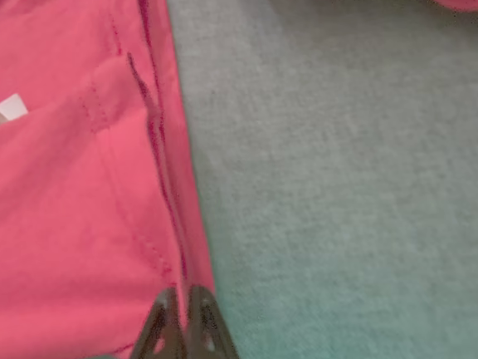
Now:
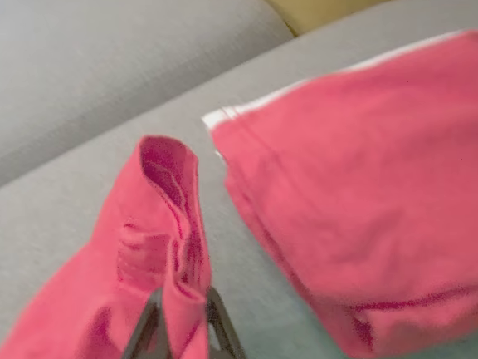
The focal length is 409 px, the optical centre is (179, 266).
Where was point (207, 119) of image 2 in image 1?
out of view
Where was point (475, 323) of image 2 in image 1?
out of view
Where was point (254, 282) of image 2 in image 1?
out of view
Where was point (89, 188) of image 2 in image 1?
out of view
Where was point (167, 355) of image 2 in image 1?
on the gripper
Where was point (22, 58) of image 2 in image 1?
out of view
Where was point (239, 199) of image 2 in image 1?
out of view
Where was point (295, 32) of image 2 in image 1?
out of view
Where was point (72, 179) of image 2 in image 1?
out of view
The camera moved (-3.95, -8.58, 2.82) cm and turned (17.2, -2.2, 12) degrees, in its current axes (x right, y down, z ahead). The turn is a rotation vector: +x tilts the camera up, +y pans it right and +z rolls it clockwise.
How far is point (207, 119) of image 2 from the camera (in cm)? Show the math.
In image 1: out of view, so can't triangulate
Depth by eye ≈ 21.6 cm
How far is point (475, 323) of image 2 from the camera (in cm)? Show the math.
In image 1: out of view, so can't triangulate
Depth by eye ≈ 12.3 cm
